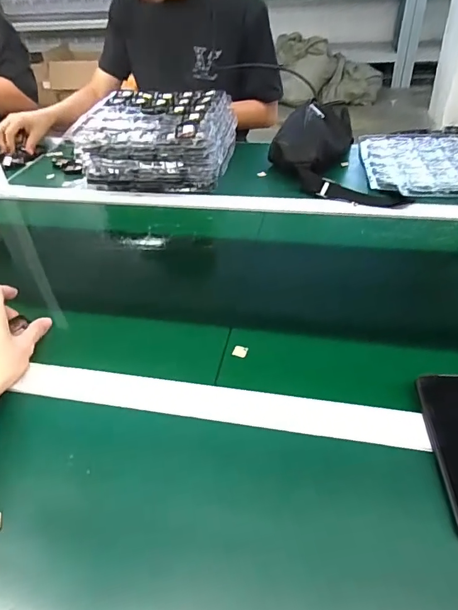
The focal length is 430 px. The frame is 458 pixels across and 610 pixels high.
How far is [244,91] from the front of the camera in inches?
45.81

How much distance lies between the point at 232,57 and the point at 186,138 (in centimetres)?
50.5

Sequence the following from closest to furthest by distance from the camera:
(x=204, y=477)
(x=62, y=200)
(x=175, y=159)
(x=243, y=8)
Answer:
(x=204, y=477) < (x=175, y=159) < (x=62, y=200) < (x=243, y=8)

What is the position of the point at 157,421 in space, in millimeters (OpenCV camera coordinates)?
(-75, 123, 454)

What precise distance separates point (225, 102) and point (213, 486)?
0.779m

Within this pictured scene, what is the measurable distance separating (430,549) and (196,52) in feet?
3.864

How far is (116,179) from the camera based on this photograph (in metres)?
0.875

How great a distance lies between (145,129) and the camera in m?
0.815

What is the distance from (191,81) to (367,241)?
70.6 centimetres

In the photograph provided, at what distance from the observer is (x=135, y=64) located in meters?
1.164

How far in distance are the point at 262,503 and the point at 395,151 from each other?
0.749 m

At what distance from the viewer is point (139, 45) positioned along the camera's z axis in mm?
1129

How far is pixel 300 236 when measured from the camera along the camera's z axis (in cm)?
85.1

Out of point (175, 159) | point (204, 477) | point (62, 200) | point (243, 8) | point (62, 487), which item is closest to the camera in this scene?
point (62, 487)

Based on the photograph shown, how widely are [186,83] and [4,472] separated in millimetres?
1085

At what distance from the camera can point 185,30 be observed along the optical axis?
1.091 metres

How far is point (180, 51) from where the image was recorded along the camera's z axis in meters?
1.120

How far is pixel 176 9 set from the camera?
1.067 m

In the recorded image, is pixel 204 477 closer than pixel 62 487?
No

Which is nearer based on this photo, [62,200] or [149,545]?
[149,545]

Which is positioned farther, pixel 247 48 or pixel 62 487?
pixel 247 48

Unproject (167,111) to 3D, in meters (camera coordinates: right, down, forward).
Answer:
(-0.125, -0.394, 0.871)

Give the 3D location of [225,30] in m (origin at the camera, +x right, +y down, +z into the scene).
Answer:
(-0.009, -0.698, 1.087)
